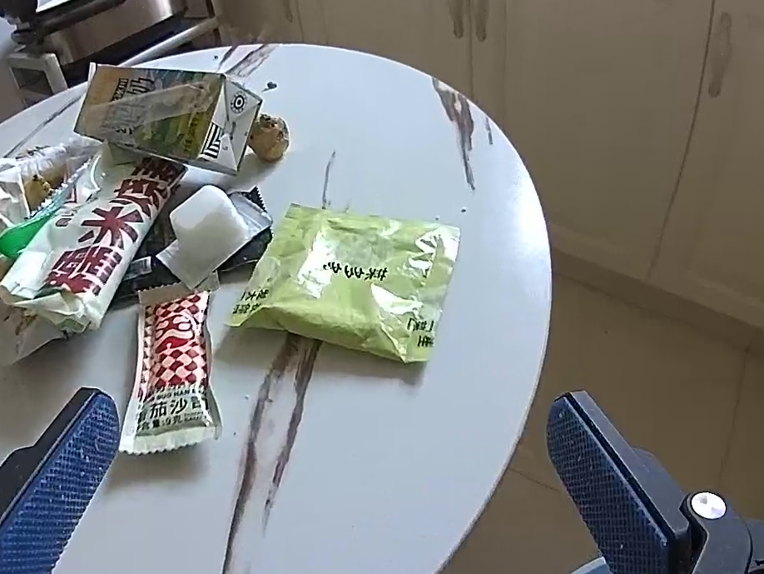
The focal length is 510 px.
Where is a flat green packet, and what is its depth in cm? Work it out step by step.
Pixel: (349, 285)
Edges: (261, 258), (444, 297)
Apparent span = sqrt((444 - 261)^2 + (297 - 258)^2) = 187 px
Actual span ≈ 8.0 cm
Distance from the camera = focal length * actual span / apparent span = 510 * 8.0 / 187 = 21.8 cm
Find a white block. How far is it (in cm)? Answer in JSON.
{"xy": [204, 225], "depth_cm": 22.1}
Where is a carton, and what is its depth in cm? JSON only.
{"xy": [166, 117], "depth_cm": 26.1}
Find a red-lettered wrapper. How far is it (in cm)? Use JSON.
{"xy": [91, 247], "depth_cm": 21.0}
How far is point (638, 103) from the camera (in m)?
0.740
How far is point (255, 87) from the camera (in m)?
0.387
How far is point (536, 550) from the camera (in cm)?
68.4
